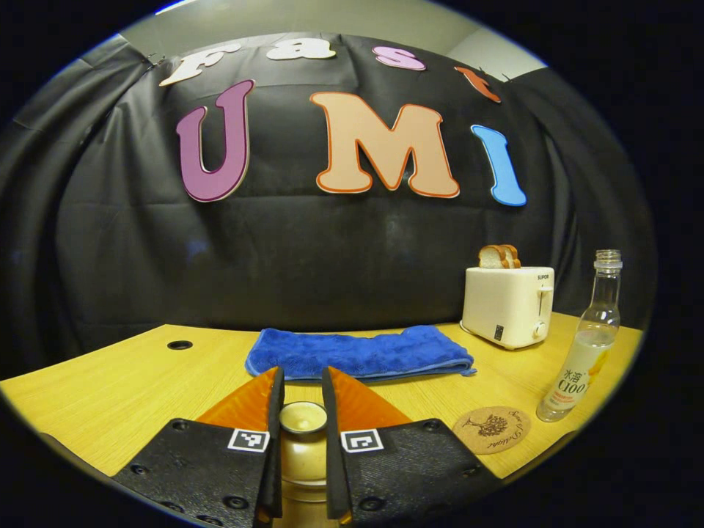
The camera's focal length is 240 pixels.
depth of the cream teacup lid at <303, 419>
Roughly is fine. Write numbers in words.
nine centimetres

Find the depth of the folded blue cloth at <357, 351>. Roughly is fine. Write numbers in words.
thirty-two centimetres

Now determine: the point at <273, 432> or the point at <328, 239>, which is farther from the camera?
the point at <328, 239>

How far back from the lens is the point at <345, 282>? Roughly is fine. Write numbers in words.
forty-nine centimetres

